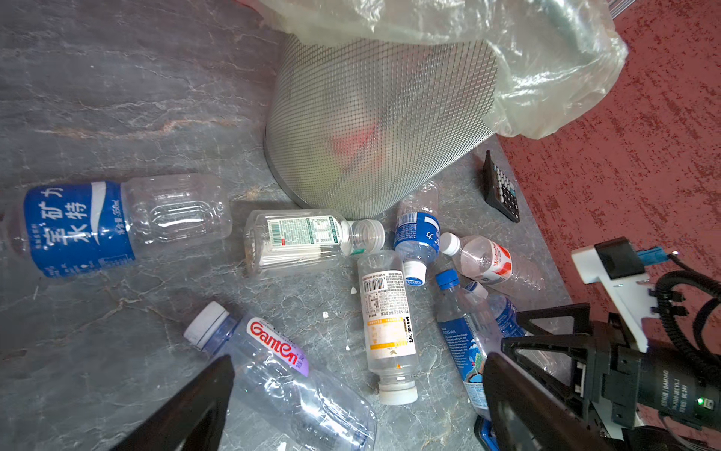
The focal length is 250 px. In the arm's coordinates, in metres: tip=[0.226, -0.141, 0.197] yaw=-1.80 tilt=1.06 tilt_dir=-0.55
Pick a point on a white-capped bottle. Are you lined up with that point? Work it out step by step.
White-capped bottle: at (391, 351)
Going straight down, the gripper lands at: (268, 375)
Gap right in the picture ≈ 0.121 m
Gap up in the picture ≈ 0.020 m
Picture right, in the arm's axes = (cos(yaw), sin(yaw)) = (cos(-1.80), sin(-1.80)) = (-0.227, -0.974)
Picture up, in the arm's axes = (-sin(yaw), cos(yaw)) = (0.974, -0.227)
Move = gap right · picture right + gap up · picture up = 0.121 · (-0.227, -0.974) + 0.020 · (0.974, -0.227) = (-0.008, -0.122) m
Goal = tip + move = (0.226, -0.141) + (-0.008, -0.122) = (0.218, -0.263) m
Distance to move = √((-0.008)² + (-0.122)²) = 0.122 m
Lined up (within 0.02 m)? 0.122 ≥ 0.02, so no
